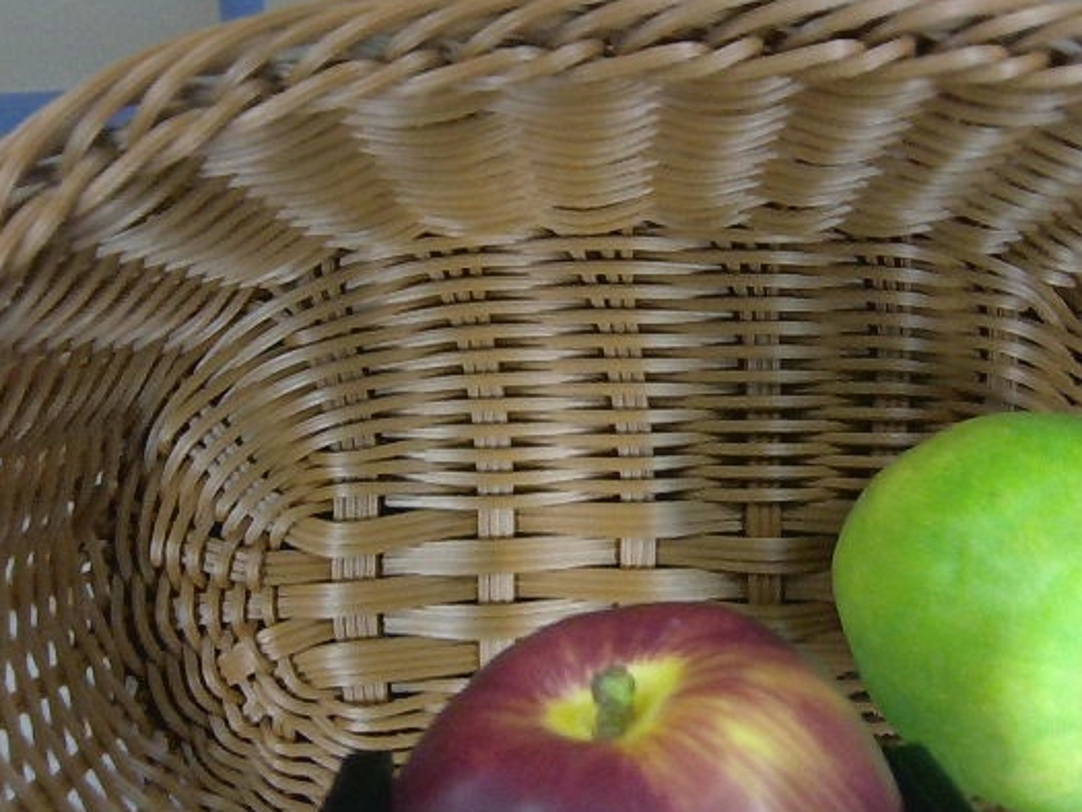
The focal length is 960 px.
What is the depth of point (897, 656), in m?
0.196
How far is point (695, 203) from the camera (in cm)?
21.0
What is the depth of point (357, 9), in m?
0.153
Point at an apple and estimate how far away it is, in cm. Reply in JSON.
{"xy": [650, 769], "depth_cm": 12.5}
